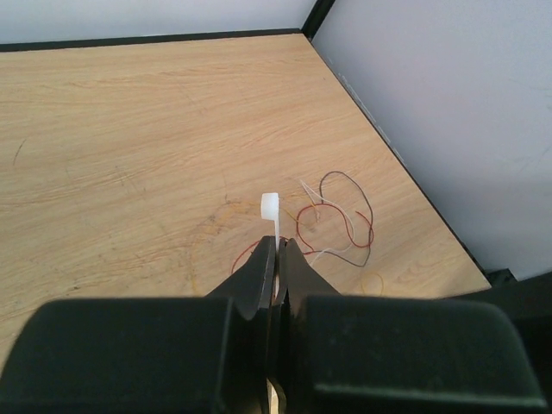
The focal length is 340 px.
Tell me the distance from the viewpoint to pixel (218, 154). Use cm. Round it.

approx. 55 cm

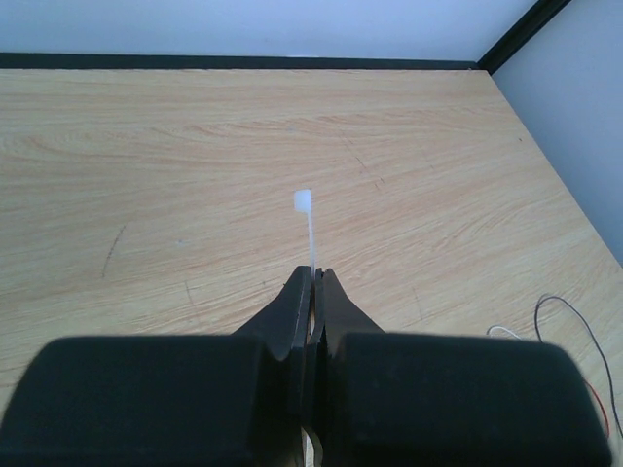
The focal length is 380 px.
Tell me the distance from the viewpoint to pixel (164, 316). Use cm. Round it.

approx. 27 cm

